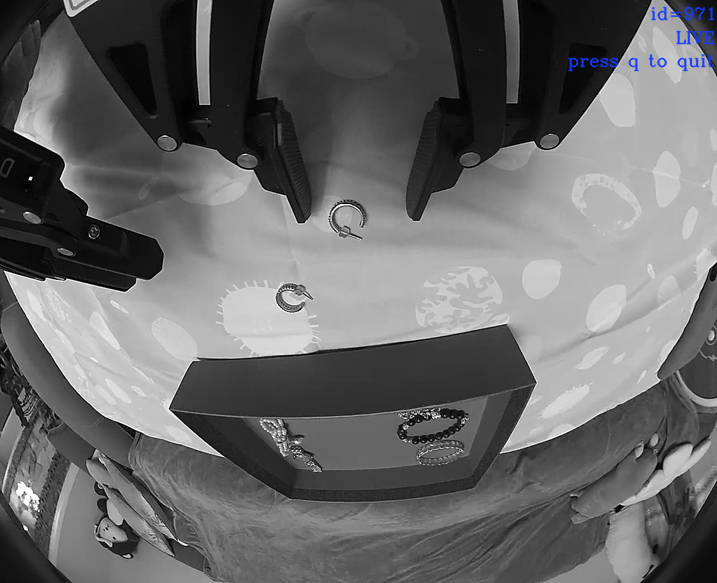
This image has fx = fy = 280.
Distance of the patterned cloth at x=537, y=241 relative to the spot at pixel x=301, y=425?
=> Approximately 24.8 centimeters.
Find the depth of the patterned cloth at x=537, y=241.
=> Approximately 12.8 centimeters.
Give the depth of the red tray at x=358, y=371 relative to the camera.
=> Approximately 15.9 centimeters.
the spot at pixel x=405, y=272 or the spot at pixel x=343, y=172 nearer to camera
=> The spot at pixel x=343, y=172.
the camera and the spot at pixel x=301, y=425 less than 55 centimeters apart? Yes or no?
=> Yes.
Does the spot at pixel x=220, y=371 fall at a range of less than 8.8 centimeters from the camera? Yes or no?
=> No.
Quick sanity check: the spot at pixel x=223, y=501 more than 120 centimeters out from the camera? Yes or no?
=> No.
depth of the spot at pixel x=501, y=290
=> Approximately 14.6 centimeters.
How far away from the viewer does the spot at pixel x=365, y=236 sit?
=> Approximately 13.5 centimeters.
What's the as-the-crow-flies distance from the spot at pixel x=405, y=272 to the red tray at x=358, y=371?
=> Approximately 6.4 centimeters.
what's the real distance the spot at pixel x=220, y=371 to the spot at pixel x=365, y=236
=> Approximately 14.2 centimeters.
